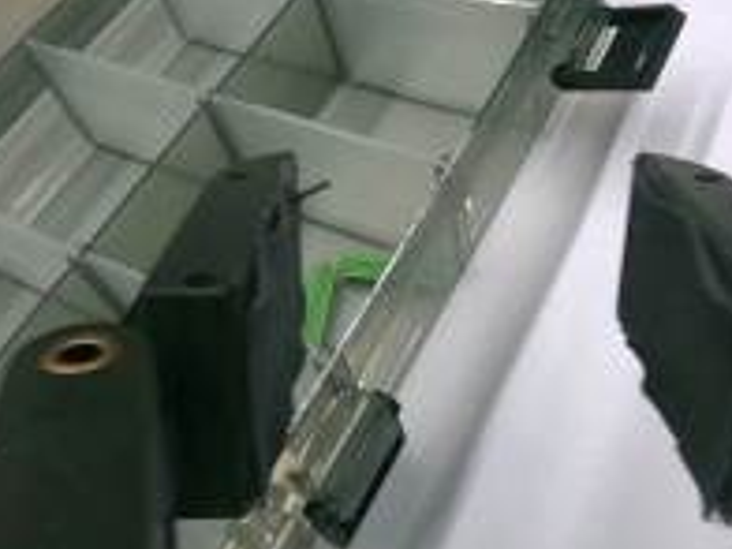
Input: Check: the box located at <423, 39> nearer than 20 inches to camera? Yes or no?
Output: yes
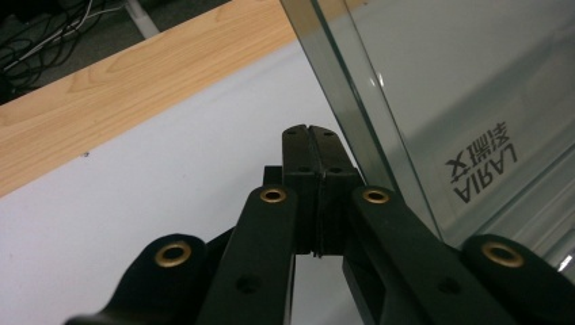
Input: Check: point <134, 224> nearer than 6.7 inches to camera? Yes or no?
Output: yes
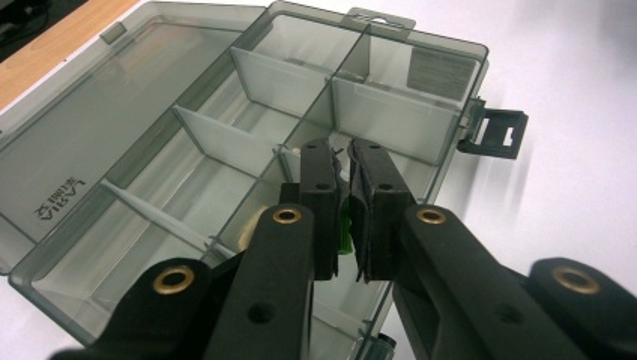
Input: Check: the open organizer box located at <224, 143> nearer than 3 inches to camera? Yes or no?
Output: no
